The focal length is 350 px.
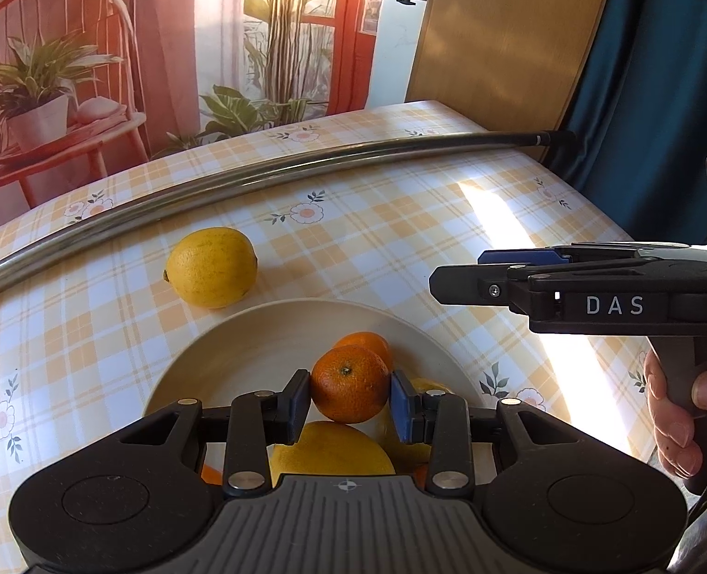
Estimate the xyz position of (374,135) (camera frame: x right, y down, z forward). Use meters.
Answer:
(0.029, -0.205, 0.440)

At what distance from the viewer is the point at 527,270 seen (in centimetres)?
12.3

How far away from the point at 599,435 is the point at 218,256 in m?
0.31

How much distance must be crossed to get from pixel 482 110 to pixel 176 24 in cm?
60.1

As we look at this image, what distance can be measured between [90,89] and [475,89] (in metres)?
0.73

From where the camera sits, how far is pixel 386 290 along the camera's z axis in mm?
267

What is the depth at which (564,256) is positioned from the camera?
0.18m

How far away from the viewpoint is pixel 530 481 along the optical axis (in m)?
0.05

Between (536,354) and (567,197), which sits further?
(567,197)

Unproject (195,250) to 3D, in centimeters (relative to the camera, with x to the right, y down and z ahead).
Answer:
(-9.9, -2.3, 20.2)

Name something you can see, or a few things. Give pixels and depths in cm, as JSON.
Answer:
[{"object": "large yellow fruit", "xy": [331, 449], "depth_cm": 12.8}, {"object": "lemon", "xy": [211, 267], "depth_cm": 20.1}, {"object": "plate", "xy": [243, 349], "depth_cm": 20.1}, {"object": "small orange", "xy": [350, 384], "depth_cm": 13.1}, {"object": "metal rod", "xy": [262, 173], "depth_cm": 31.0}]

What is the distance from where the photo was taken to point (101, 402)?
173 millimetres

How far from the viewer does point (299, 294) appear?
0.828 ft

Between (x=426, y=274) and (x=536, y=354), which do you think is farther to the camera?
(x=426, y=274)

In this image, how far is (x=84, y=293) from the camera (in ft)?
0.73

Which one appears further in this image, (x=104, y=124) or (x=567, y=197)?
(x=104, y=124)

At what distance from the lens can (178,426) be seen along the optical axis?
7.6 centimetres

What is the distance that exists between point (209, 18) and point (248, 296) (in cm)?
56.3
